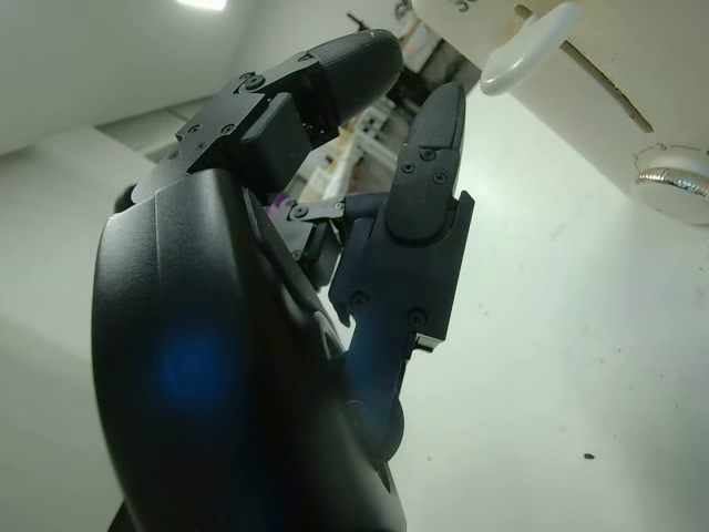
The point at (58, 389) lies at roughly 164.0 cm from the camera.
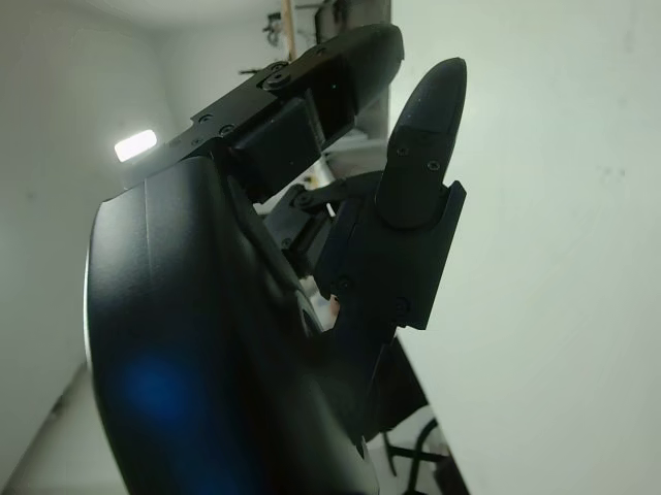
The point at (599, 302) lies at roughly 20.1 cm from the camera.
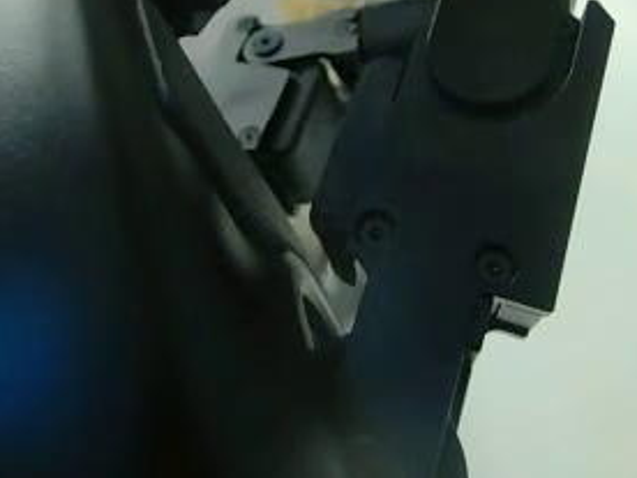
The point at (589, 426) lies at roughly 33.3 cm from the camera.
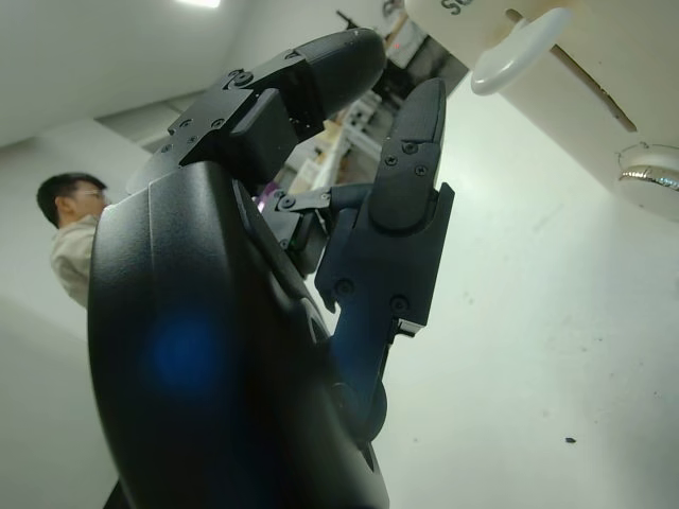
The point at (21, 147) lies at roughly 222.5 cm from the camera.
